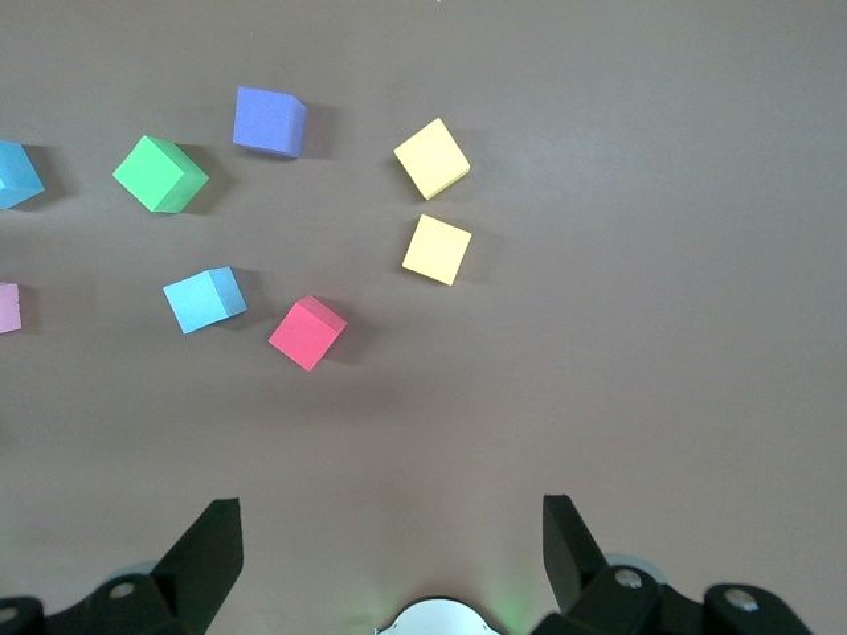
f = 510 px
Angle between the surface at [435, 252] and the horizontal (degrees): 2
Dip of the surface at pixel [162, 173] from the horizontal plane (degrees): 1
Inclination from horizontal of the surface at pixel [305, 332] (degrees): 1
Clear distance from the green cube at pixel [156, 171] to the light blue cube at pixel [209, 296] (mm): 79
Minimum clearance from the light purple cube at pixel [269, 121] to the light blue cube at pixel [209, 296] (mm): 144
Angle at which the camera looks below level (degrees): 80
